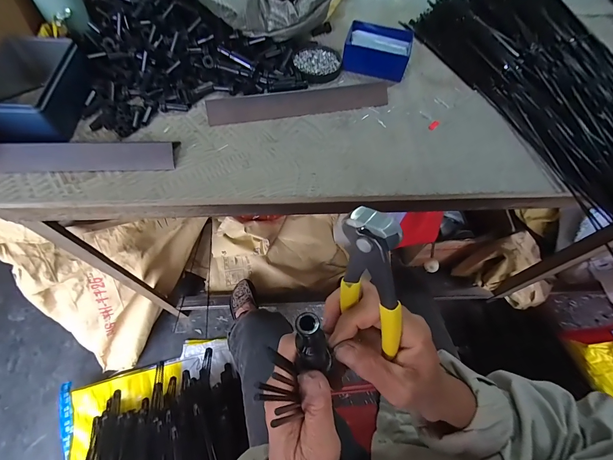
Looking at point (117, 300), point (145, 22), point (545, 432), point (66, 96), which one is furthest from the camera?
point (117, 300)

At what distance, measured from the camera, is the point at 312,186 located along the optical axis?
40.4 cm

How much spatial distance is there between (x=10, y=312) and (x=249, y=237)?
938 mm

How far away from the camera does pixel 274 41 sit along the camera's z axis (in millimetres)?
531

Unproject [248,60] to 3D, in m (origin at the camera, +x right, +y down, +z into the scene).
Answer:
(-0.093, -0.271, 0.477)

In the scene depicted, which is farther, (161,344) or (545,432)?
(161,344)

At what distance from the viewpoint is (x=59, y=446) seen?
0.898 m

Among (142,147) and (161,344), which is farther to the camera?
(161,344)

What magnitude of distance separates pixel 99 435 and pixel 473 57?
1.346m

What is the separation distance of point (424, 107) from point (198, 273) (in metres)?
0.987

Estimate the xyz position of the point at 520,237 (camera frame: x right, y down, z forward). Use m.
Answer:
(0.748, 0.025, 1.041)

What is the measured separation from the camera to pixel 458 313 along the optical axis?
1.101 metres

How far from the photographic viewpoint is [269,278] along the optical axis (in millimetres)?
1065

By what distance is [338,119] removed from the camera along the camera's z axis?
472 mm

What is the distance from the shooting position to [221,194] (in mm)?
389

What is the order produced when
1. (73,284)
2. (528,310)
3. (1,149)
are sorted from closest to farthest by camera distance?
(1,149), (73,284), (528,310)

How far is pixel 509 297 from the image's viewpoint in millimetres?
1030

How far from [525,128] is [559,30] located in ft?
0.668

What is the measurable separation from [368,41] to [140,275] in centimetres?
77.2

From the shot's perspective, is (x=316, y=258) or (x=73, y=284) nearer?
(x=73, y=284)

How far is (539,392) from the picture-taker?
283 millimetres

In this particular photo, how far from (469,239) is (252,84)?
88.0cm

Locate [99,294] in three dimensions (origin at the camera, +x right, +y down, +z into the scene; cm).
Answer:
(-53.8, 16.7, 77.3)
